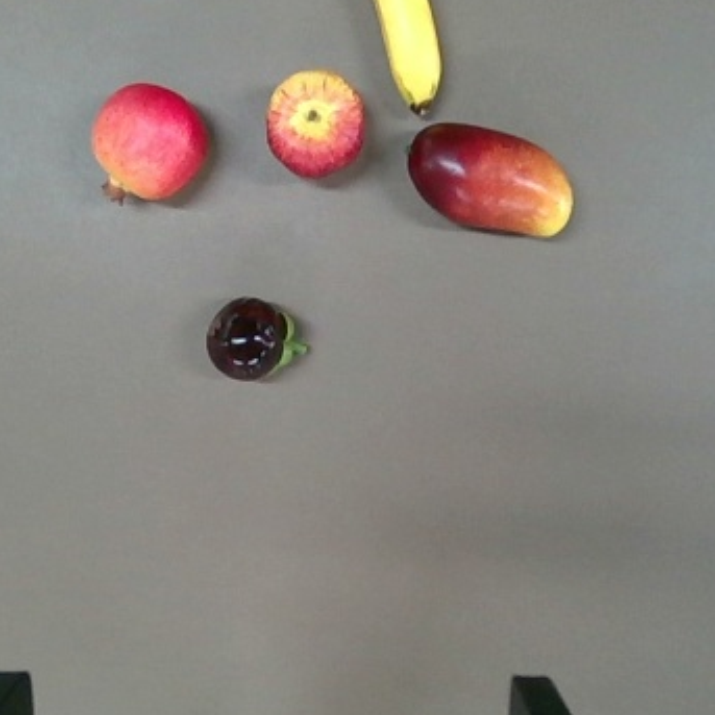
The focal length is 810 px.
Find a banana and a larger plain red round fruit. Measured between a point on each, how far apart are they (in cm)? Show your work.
Banana: pixel (405, 28), depth ≈ 56.2 cm
Larger plain red round fruit: pixel (151, 138), depth ≈ 55.0 cm
Gap across the image ≈ 19.3 cm
Depth gap = 56.2 - 55.0 = 1.2 cm
Straight-line distance = sqrt(gap across the image^2 + depth gap^2) = sqrt(19.3^2 + 1.2^2) = 19.3 cm
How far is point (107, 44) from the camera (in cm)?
60.5
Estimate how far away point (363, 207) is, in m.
0.62
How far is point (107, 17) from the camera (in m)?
0.60
